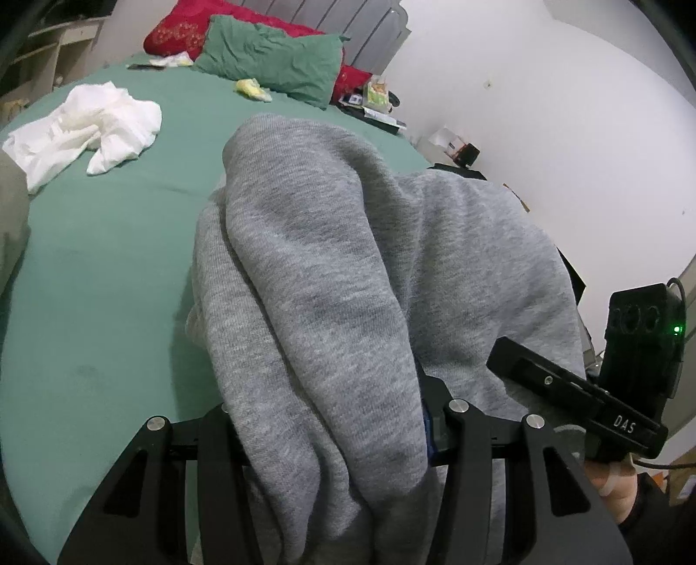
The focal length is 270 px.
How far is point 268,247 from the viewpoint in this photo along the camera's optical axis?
71 millimetres

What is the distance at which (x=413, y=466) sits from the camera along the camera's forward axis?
6.3 centimetres

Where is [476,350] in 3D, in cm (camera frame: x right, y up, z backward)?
(6.0, -2.9, -11.3)

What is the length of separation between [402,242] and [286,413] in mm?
74

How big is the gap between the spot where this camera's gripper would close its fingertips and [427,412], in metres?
0.060

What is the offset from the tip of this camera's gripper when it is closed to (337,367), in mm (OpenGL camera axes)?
(-2, 14, 63)

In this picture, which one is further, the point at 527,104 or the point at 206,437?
the point at 527,104

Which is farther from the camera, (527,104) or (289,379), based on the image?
(527,104)

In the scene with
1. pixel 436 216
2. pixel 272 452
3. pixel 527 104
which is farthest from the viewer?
pixel 527 104

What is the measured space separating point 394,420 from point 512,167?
100.94 inches

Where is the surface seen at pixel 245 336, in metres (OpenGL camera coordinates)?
(-0.028, -0.013, -0.070)

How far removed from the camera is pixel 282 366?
7.1cm

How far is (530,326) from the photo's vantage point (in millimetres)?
127

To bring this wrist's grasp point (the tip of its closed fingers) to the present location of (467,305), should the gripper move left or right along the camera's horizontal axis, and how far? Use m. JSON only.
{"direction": "right", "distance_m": 0.053}

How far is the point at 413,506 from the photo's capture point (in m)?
0.063

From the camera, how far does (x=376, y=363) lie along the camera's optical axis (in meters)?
0.070

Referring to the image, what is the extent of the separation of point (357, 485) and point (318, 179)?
3.75 inches

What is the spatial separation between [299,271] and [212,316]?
0.029 metres

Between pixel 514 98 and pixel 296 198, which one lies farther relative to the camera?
pixel 514 98

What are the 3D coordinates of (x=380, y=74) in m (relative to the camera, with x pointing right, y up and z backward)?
(0.238, 1.535, -1.470)

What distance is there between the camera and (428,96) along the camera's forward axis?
1751 millimetres

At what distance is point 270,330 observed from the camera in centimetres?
7.2

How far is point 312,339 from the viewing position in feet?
0.224

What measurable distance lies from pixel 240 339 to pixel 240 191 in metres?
0.045

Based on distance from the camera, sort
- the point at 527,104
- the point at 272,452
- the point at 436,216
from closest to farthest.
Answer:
the point at 272,452
the point at 436,216
the point at 527,104

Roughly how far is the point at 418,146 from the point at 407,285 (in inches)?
98.63

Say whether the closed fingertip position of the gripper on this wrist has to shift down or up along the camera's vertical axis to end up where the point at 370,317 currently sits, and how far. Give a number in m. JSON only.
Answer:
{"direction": "up", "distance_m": 0.027}
